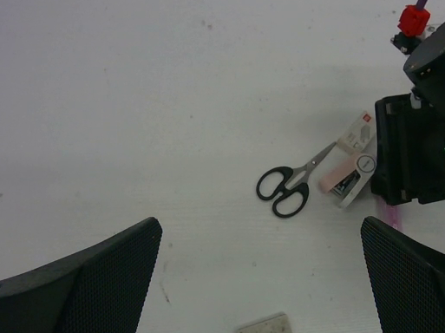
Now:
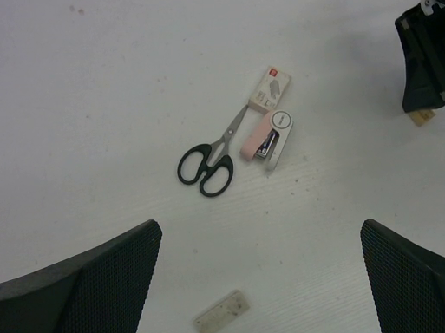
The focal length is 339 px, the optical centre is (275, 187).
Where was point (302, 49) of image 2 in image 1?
hidden
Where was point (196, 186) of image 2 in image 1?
[270, 203]
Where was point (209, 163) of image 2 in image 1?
[287, 185]
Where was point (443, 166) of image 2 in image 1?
out of view
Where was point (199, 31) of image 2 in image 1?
[307, 65]
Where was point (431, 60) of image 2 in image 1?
moved
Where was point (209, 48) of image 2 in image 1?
[312, 82]
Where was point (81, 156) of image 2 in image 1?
[177, 150]
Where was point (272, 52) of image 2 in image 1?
[369, 99]
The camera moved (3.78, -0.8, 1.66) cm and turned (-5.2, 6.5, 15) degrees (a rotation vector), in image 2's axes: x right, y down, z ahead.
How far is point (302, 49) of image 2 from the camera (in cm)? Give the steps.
In image 1: hidden, so can't triangulate
Estimated depth: about 42.2 cm
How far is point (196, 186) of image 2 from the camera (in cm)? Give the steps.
In image 1: (270, 203)
Lens distortion: small
Corrected for the turn = (270, 203) rotated by (5.2, -6.5, -15) degrees = (232, 178)
Shift in x = 232 - 196 = 36 px
Pixels from centre = 232 - 275 = -43 px
Depth = (focal length * move right - pixels from centre * move ahead) / shift = (339 * 3.78 - (-43) * 1.66) / 36 = (1281.42 - (-71.38)) / 36 = 1352.8 / 36 = 37.6 cm
